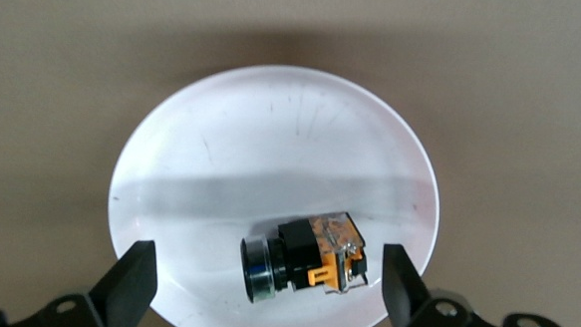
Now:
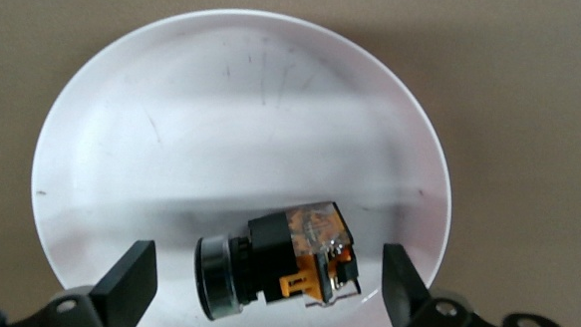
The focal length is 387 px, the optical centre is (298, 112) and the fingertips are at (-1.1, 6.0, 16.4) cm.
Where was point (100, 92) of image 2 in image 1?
[166, 120]
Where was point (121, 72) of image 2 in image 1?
[185, 105]
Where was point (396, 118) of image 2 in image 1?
[399, 148]
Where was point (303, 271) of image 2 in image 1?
[326, 266]
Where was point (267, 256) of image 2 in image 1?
[298, 254]
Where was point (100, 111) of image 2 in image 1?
[164, 134]
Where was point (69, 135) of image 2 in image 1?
[140, 153]
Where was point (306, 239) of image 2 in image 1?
[328, 242]
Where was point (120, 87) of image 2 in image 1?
[183, 116]
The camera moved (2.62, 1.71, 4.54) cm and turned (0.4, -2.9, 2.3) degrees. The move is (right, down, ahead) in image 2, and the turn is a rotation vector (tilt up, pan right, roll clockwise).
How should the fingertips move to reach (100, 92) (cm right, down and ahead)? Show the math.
In image 1: (166, 120)
Lens distortion: small
With the camera's turn undone = (166, 120) rotated by (-0.4, 2.9, -2.3) degrees = (188, 127)
Shift in x = 188 - 100 = 88 px
Pixels from centre = 188 - 298 = -110 px
Depth = (focal length · move right - pixels from centre · move ahead) / shift = (387 · 2.62 - (-110) · 4.54) / 88 = (1013.94 - (-499.4)) / 88 = 1513.34 / 88 = 17.2 cm
Right of the camera = (x - centre x) · depth / focal length = (100 - 298) · 17.2 / 387 = -8.8 cm
Down from the camera = (y - centre y) · depth / focal length = (92 - 112) · 17.2 / 387 = -0.9 cm
From the fingertips = (right, down, depth) - fingertips = (-8.8, -0.9, 17.2) - (-1.1, 6.0, 16.4) = (-7.7, -6.9, 0.8) cm
Between the fingers? no
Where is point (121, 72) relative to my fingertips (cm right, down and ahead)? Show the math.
In image 1: (185, 105)
Lens distortion: small
With the camera's turn undone = (185, 105) rotated by (-0.4, 2.9, -2.3) degrees = (206, 112)
Shift in x = 206 - 121 = 85 px
Pixels from centre = 206 - 298 = -92 px
Depth = (focal length · move right - pixels from centre · move ahead) / shift = (387 · 2.62 - (-92) · 4.54) / 85 = (1013.94 - (-417.68)) / 85 = 1431.62 / 85 = 16.8 cm
Right of the camera = (x - centre x) · depth / focal length = (121 - 298) · 16.8 / 387 = -7.7 cm
Down from the camera = (y - centre y) · depth / focal length = (72 - 112) · 16.8 / 387 = -1.7 cm
From the fingertips = (right, down, depth) - fingertips = (-7.7, -1.7, 16.8) - (-1.1, 6.0, 16.4) = (-6.6, -7.7, 0.4) cm
Between the fingers? no
